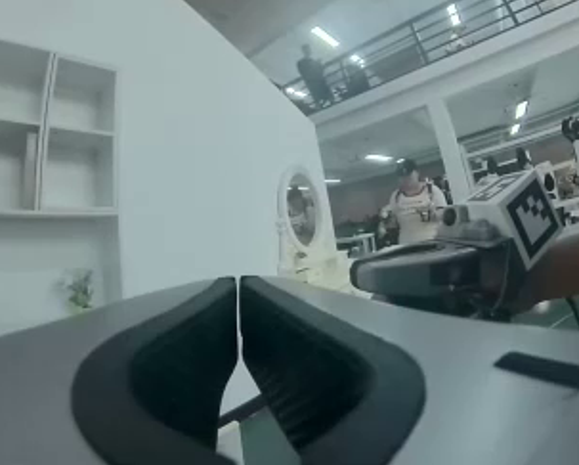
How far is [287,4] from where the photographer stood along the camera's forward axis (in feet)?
13.669

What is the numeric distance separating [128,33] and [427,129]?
4.723m

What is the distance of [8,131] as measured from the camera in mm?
712

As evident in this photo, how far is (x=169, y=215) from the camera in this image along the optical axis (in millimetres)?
1480

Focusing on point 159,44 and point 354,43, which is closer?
point 159,44

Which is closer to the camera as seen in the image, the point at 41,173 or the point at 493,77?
the point at 41,173

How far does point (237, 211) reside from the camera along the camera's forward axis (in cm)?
194.1

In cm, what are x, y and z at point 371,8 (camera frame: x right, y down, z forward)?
(169.1, -385.2, 418.4)

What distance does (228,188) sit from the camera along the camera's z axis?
6.167 feet

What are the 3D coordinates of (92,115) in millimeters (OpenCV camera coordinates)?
(-949, -521, 1104)

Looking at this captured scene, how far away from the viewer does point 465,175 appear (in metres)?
3.752

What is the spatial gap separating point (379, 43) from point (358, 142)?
6.075 ft

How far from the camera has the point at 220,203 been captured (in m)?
1.806

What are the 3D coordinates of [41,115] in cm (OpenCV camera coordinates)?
(-89.7, -37.0, 74.4)

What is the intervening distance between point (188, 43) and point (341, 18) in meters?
4.111

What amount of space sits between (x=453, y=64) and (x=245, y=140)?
3.427 meters

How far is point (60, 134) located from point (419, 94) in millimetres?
4459

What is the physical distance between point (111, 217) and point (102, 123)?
457mm

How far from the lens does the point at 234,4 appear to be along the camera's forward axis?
4.310 m

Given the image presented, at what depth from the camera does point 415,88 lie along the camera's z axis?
3877 mm

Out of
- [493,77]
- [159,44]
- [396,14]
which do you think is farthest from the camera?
[396,14]

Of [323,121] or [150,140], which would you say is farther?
[323,121]

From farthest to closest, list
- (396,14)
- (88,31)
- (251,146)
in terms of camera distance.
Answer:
(396,14) > (251,146) > (88,31)
